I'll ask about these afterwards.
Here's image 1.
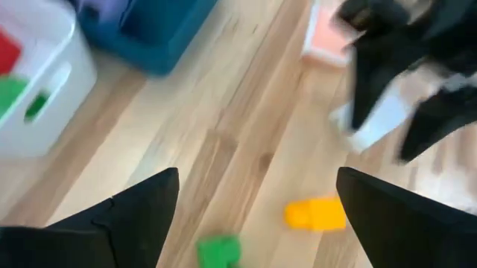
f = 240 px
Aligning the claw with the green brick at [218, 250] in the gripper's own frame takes 3.0 cm left and 12.0 cm down.
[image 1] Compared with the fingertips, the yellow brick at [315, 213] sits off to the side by 6.7 cm right.
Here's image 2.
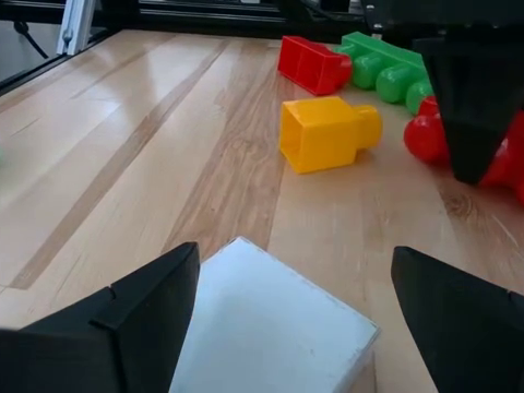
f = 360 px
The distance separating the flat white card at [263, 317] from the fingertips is 2.1 cm.
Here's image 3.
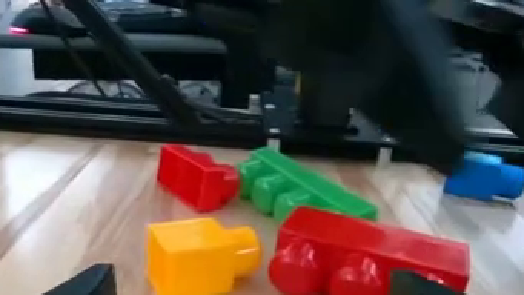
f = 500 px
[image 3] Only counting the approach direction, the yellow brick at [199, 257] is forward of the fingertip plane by 12.5 cm.
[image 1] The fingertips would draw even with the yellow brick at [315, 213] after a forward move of 11.0 cm.
